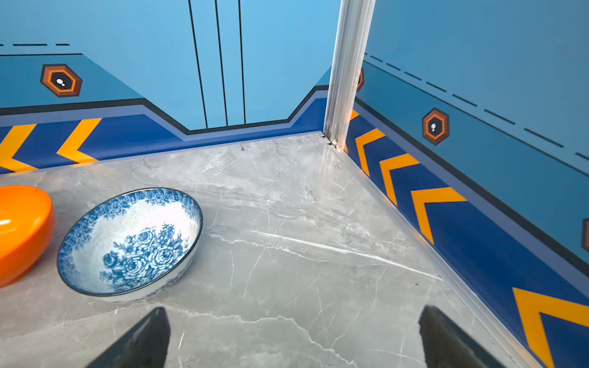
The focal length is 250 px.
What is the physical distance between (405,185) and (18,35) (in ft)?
1.882

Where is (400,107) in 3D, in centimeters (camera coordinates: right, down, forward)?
(17.0, -11.5, 40.0)

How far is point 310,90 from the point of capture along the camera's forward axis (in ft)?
1.680

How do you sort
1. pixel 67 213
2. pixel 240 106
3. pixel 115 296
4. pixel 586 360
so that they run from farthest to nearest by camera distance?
pixel 240 106 > pixel 67 213 > pixel 586 360 > pixel 115 296

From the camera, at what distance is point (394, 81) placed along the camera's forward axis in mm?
403

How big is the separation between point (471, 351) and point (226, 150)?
42.9 cm

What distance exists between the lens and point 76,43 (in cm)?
34.0

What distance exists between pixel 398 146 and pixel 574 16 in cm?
23.0

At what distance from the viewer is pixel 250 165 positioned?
426 millimetres

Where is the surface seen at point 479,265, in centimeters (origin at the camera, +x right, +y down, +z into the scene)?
(23.4, 9.6, 32.4)

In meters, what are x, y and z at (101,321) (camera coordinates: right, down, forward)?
(-0.176, 0.117, 0.235)

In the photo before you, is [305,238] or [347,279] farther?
[305,238]

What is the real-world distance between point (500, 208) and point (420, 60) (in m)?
0.208

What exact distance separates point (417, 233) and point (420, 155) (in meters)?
0.114

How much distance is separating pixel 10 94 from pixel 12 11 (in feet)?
0.343

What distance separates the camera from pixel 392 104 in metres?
0.416

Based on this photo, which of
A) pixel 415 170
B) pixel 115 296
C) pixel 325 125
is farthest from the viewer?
pixel 325 125

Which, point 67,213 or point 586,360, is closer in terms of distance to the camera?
point 586,360

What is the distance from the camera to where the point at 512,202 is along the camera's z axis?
0.277 metres

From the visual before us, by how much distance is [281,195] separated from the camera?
0.377 meters

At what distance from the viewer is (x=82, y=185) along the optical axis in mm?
362

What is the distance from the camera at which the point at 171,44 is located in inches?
15.00

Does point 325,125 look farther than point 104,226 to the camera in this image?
Yes
